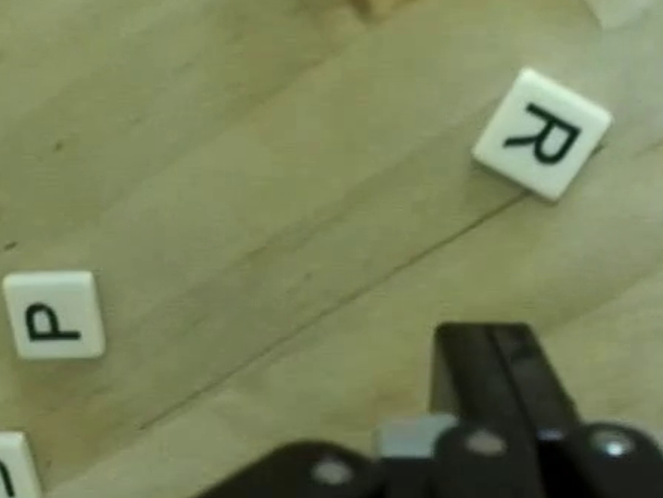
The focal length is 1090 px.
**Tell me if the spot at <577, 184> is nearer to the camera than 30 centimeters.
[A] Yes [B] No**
[A]

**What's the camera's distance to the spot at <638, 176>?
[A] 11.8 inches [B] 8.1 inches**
[B]

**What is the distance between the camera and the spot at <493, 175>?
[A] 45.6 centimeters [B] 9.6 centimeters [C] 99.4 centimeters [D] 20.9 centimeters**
[D]

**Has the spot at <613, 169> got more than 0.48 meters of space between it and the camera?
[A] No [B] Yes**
[A]

